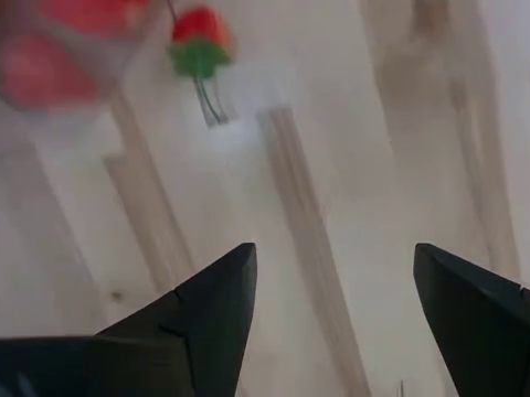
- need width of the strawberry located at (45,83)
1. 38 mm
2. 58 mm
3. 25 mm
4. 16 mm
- 1. 38 mm
